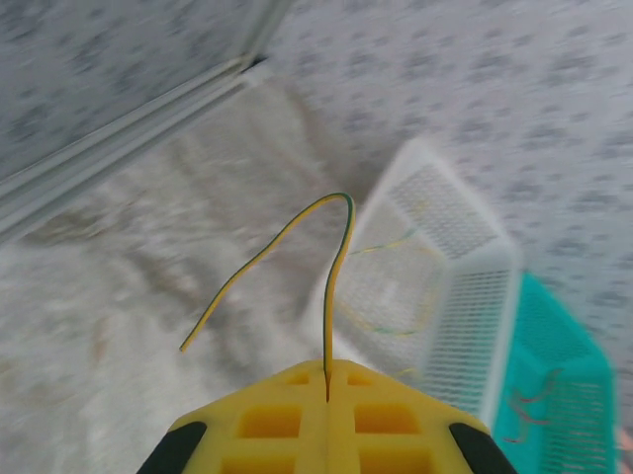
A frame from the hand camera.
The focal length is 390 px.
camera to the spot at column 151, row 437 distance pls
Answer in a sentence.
Looking through the camera, the spot at column 151, row 437 is about 34.4 cm away.
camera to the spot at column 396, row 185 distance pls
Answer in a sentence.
Looking through the camera, the spot at column 396, row 185 is about 61.0 cm away.
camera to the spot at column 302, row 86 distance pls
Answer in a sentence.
Looking through the camera, the spot at column 302, row 86 is about 61.9 cm away.
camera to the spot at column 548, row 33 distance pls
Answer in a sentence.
Looking through the camera, the spot at column 548, row 33 is about 42.6 cm away.
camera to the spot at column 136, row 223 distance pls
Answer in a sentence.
Looking through the camera, the spot at column 136, row 223 is about 40.2 cm away.
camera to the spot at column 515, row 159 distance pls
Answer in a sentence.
Looking through the camera, the spot at column 515, row 159 is about 53.3 cm away.
